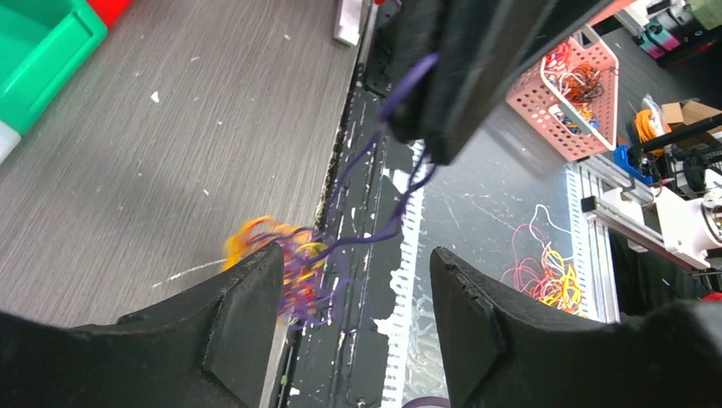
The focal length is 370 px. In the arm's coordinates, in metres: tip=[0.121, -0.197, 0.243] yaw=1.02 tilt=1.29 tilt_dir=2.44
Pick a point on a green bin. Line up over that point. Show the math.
Green bin: pixel (51, 46)
Spot straight below the gripper: (237, 308)
Error right in the image ≈ -0.176 m
Error up in the image ≈ 0.183 m
Image right, in the arm's axes = (cos(yaw), sin(yaw)) = (cos(1.02), sin(1.02)) = (0.523, 0.852)
Image up, in the arm's axes = (-sin(yaw), cos(yaw)) = (-0.852, 0.523)
Move = error right · image right + error up · image up = -0.176 · (0.523, 0.852) + 0.183 · (-0.852, 0.523) = (-0.248, -0.054) m
Target = tip + move = (0.121, -0.197) + (-0.248, -0.054) = (-0.127, -0.251) m
Length of the move = √((-0.248)² + (-0.054)²) = 0.254 m
Lined up before the move (within 0.02 m)? 0.254 ≥ 0.02, so no
